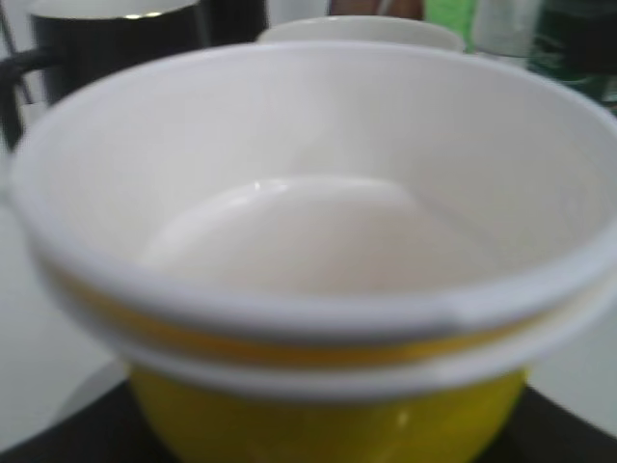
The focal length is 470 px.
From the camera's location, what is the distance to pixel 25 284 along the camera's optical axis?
0.599 ft

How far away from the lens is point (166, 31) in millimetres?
220

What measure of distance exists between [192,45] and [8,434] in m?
0.179

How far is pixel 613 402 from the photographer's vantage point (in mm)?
141

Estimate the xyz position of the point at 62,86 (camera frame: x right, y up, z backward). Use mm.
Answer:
(-111, 58, -216)

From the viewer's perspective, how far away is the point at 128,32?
0.211 meters

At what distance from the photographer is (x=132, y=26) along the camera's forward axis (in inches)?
8.28

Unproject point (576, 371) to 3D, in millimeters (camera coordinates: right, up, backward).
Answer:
(84, -49, -150)

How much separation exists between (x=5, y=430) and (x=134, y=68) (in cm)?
15.2

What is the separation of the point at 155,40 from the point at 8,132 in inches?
2.95

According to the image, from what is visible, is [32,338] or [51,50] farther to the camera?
[51,50]

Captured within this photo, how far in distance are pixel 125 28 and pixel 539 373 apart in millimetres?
209

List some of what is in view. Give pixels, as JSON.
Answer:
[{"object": "yellow cup", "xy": [317, 261]}]

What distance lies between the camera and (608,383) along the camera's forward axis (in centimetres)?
14.6

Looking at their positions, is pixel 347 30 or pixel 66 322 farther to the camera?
pixel 347 30

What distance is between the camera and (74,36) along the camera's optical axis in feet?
0.682

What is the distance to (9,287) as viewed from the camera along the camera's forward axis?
0.596 feet

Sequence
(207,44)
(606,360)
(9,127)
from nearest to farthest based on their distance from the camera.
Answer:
(606,360) → (9,127) → (207,44)
